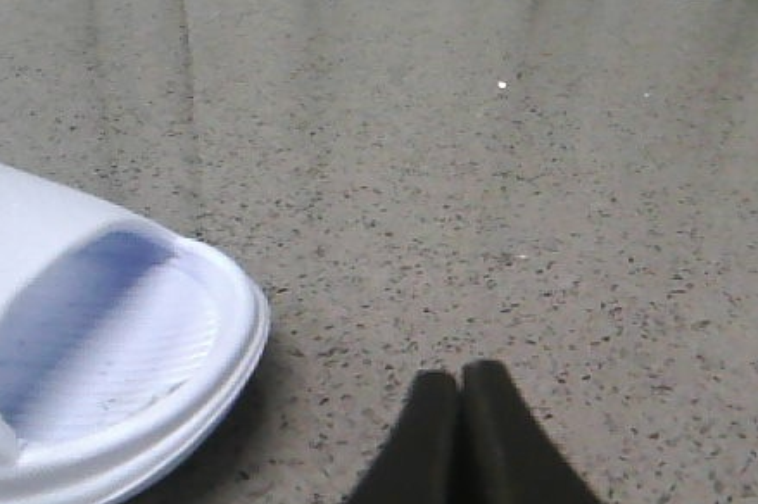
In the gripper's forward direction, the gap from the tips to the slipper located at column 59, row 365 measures 3 in.
